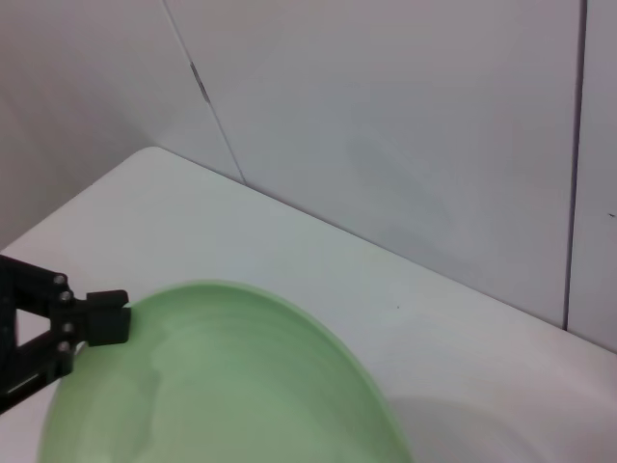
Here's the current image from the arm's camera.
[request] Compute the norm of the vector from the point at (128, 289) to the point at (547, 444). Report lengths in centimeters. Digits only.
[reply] 43.3
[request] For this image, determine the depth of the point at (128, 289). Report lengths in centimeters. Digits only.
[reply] 63.1
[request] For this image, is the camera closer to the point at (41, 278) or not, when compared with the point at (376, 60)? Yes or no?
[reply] yes
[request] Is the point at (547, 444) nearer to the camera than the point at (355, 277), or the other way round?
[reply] point at (547, 444)
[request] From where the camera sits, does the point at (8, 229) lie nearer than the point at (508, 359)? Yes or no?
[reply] no
